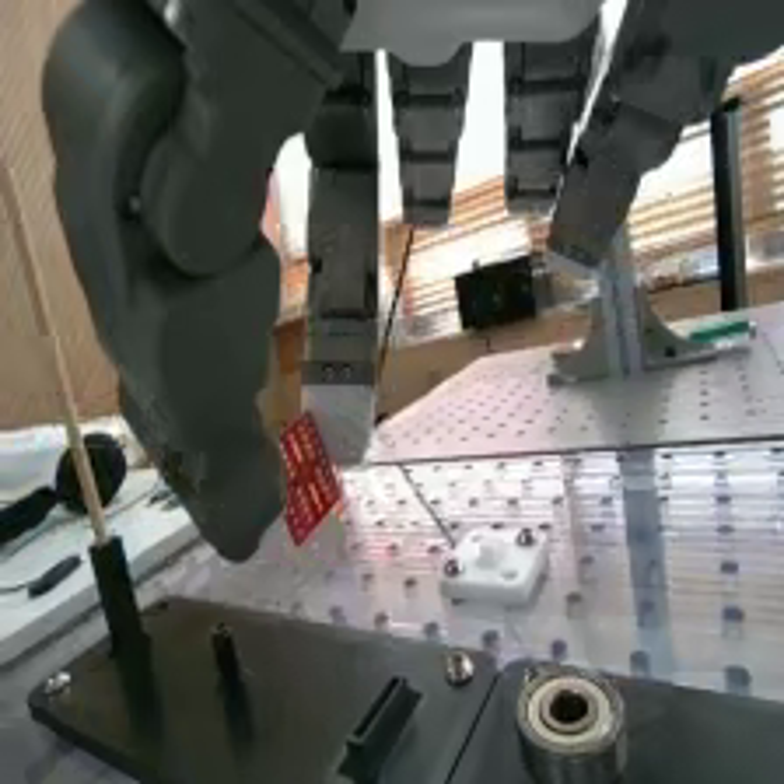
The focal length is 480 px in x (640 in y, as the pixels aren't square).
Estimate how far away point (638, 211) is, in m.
2.244
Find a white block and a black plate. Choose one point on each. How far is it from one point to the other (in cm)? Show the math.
White block: pixel (491, 568), depth ≈ 20.3 cm
Black plate: pixel (302, 687), depth ≈ 16.9 cm
Difference across the image ≈ 7.7 cm
Depth difference = 20.3 − 16.9 = 3.4 cm
Straight-line distance = √(difference across the image² + depth difference²) = √(7.7² + 3.4²) = 8.4 cm
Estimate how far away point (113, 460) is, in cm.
83.5
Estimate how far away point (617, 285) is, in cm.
45.3
